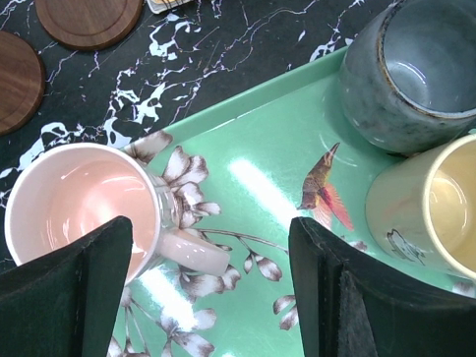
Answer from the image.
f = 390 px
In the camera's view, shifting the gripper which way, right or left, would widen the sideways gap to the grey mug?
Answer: Left.
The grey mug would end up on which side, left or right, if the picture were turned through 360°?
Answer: Right.
